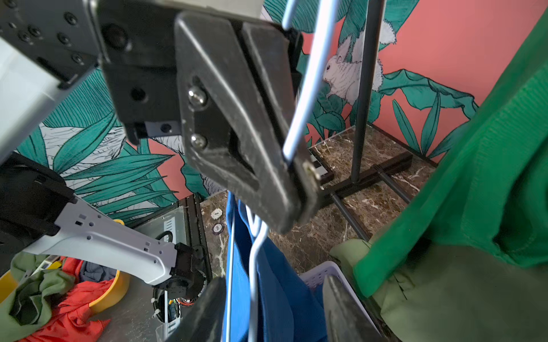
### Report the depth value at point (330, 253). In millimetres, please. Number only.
472

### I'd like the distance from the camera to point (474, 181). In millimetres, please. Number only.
134

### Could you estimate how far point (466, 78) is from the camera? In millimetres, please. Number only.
453

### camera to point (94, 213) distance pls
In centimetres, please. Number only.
28.8

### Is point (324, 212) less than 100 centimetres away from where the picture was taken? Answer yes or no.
yes

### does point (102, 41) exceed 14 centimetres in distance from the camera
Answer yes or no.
no

